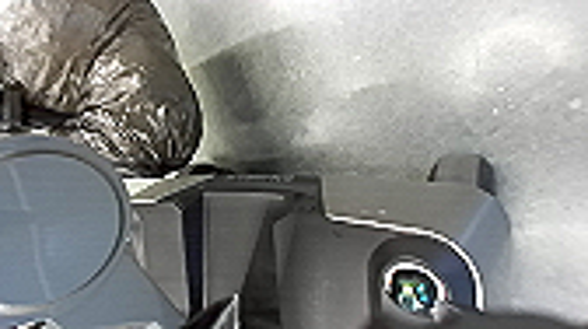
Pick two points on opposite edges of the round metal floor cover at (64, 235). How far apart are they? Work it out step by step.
Real size ≈ 12.1 cm
Edge pixels: (64, 141), (64, 295)
Size in the image = 295 - 141 = 154 px
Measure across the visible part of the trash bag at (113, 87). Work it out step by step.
Real size ≈ 24.5 cm
Edge pixels: (26, 87), (187, 87)
Size in the image = 187 - 26 = 161 px
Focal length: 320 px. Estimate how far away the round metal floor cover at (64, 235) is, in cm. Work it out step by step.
Distance from the camera = focal length × real size / size in the image = 320 × 12.1 / 154 = 25.1 cm
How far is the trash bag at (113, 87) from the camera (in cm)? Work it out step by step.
Distance from the camera = focal length × real size / size in the image = 320 × 24.5 / 161 = 48.7 cm
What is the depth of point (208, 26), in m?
0.731
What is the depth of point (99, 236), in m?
0.262
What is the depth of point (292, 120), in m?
0.663
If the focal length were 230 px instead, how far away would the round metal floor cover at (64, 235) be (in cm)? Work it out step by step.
Distance from the camera = focal length × real size / size in the image = 230 × 12.1 / 154 = 18.1 cm
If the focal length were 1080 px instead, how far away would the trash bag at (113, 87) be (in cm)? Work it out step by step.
Distance from the camera = focal length × real size / size in the image = 1080 × 24.5 / 161 = 164.3 cm
